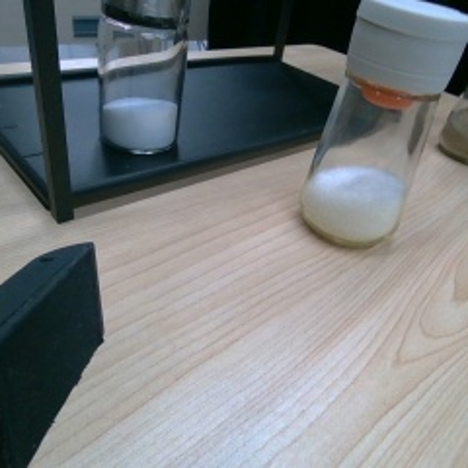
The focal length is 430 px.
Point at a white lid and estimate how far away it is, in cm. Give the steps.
Pixel: (412, 34)
Endpoints: (353, 31), (459, 57)
Apparent size = √((459 − 353)² + (57 − 31)²) = 109 px
Physical size ≈ 5.2 cm
Depth = focal length × physical size ÷ apparent size = 430 × 5.2 ÷ 109 = 20.5 cm
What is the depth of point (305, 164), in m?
0.358
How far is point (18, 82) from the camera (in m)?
0.366
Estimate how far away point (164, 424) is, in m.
0.157
